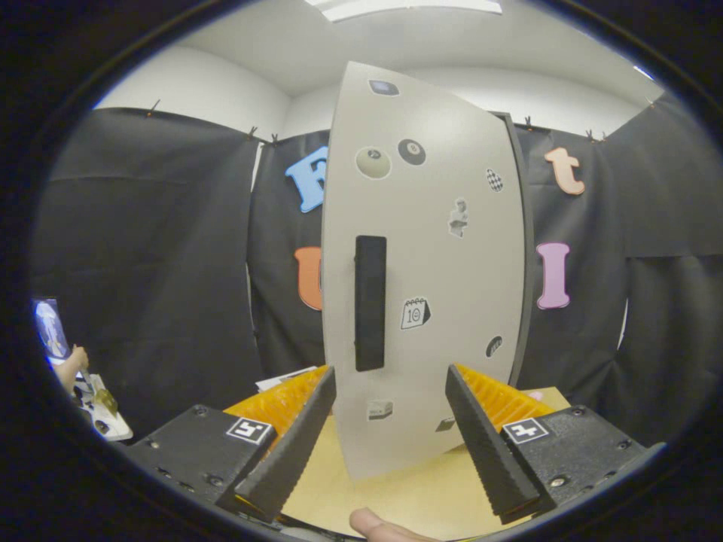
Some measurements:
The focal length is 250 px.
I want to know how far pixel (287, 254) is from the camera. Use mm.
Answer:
1104 millimeters
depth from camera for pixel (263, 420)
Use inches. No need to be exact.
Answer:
3 inches
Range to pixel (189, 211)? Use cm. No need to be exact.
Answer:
87 centimeters
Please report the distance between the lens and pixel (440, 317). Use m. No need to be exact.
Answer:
0.30 meters
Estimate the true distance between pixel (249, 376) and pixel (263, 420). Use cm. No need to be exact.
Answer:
124 centimeters
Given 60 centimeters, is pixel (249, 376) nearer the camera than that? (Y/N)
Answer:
N
